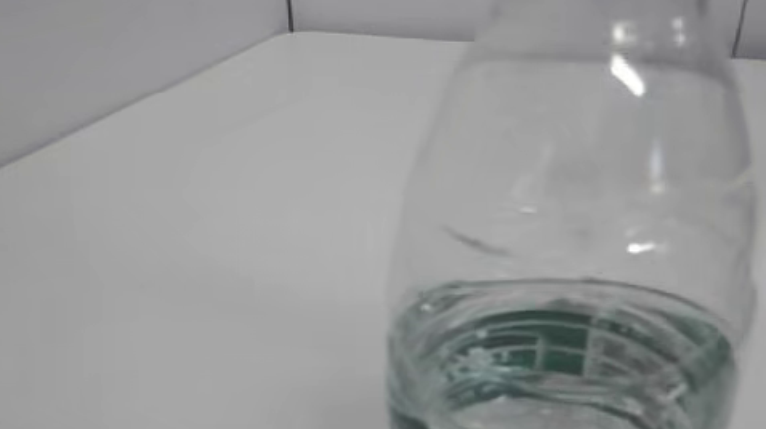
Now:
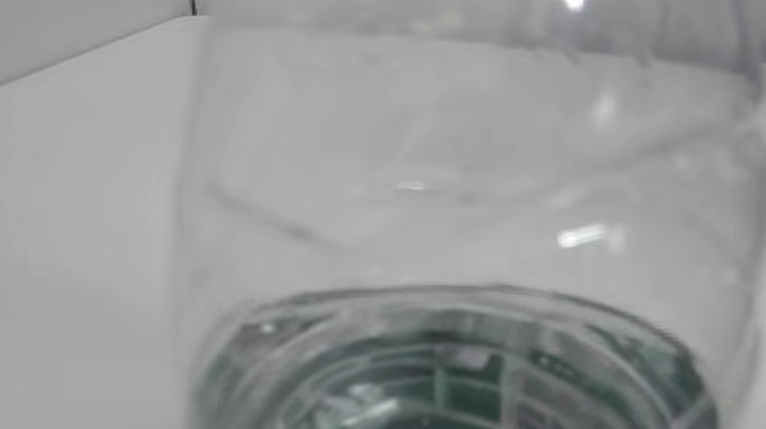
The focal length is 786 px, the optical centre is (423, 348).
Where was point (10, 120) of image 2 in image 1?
[147, 136]
